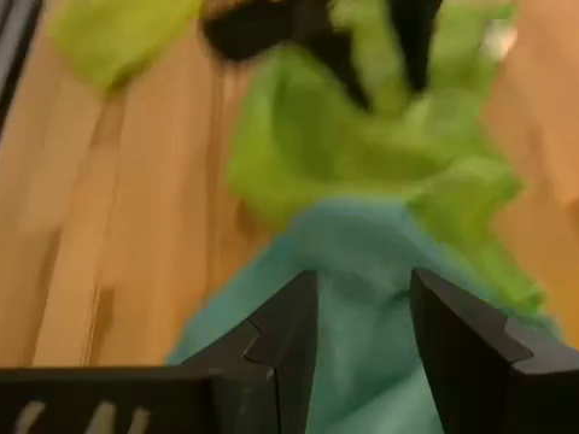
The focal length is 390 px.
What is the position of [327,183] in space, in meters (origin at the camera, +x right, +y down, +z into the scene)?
(0.026, -0.022, 0.259)

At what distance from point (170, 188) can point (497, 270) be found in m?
0.23

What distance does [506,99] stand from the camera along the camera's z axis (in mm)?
244

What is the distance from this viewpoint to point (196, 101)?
13.13 inches

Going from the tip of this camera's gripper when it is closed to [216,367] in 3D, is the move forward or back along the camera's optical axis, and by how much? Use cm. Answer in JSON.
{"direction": "back", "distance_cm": 5.0}

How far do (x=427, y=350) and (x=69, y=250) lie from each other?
300 mm

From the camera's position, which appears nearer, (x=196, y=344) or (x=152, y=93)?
(x=196, y=344)

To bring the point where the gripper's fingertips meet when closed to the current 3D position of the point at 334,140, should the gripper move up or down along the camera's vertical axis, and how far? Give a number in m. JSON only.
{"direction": "up", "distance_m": 0.072}

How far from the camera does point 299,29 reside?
192 millimetres

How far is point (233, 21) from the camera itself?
20.8 centimetres

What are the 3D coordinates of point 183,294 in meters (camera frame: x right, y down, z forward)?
(-0.069, 0.051, 0.265)

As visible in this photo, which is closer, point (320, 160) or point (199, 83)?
point (320, 160)

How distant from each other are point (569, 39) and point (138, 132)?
1.095ft

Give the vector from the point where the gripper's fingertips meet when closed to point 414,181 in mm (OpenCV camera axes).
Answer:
(55, -41, 126)

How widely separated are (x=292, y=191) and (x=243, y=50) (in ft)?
0.30

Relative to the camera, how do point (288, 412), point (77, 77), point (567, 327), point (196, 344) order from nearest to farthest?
point (288, 412) < point (567, 327) < point (196, 344) < point (77, 77)

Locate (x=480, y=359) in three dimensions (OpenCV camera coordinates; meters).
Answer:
(0.033, 0.024, 0.063)

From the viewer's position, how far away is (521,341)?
0.06 m

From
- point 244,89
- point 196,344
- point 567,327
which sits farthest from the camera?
point 244,89

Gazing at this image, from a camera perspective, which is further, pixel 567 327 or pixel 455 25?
pixel 455 25

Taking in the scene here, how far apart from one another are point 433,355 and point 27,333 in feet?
1.01

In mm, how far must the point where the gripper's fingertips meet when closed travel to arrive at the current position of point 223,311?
153

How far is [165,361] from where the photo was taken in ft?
0.82

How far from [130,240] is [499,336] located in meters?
0.28

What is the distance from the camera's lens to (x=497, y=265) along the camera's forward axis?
20.2 cm

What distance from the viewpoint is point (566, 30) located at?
0.25 meters

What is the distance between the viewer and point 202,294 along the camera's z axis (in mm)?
261
